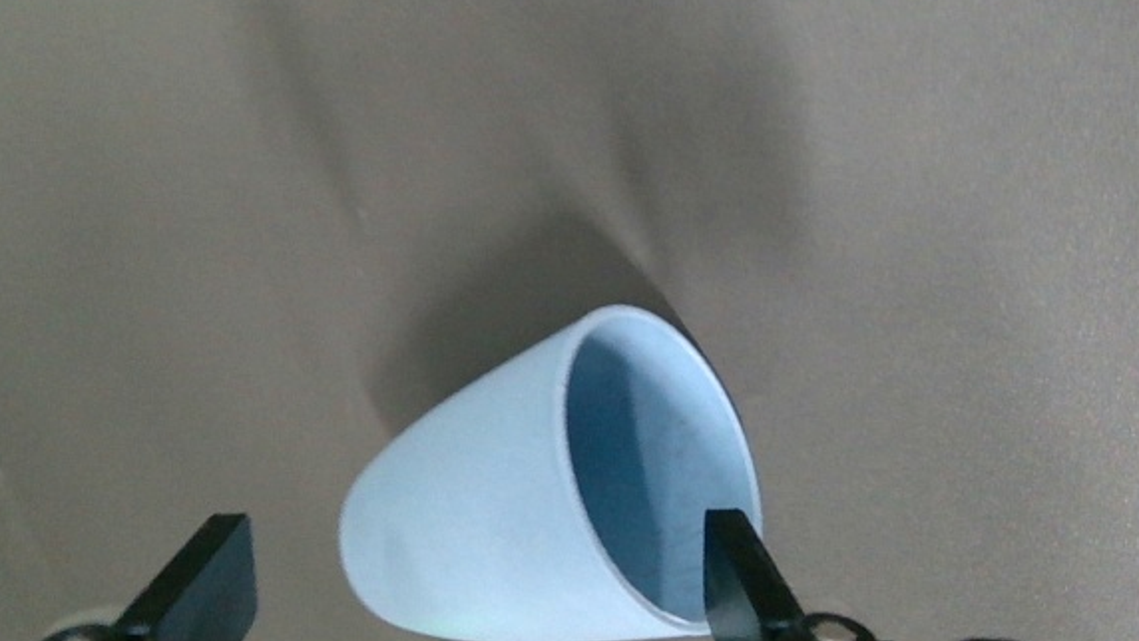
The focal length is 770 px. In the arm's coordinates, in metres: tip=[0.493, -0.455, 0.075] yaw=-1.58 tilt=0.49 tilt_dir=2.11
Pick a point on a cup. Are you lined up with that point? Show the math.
Cup: pixel (534, 514)
Going straight down, the gripper lands at: (496, 540)
Gap right in the picture ≈ 0.010 m
Gap up in the picture ≈ 0.011 m
Picture right, in the arm's axes = (cos(yaw), sin(yaw)) = (cos(-1.58), sin(-1.58)) = (-0.009, -1.000)
Picture up, in the arm's axes = (-sin(yaw), cos(yaw)) = (1.000, -0.009)
Move = gap right · picture right + gap up · picture up = 0.010 · (-0.009, -1.000) + 0.011 · (1.000, -0.009) = (0.011, -0.010) m
Target = tip + move = (0.493, -0.455) + (0.011, -0.010) = (0.504, -0.465) m
Distance to move = √(0.011² + (-0.010)²) = 0.015 m
Lined up (within 0.02 m)? 0.015 < 0.02, so yes
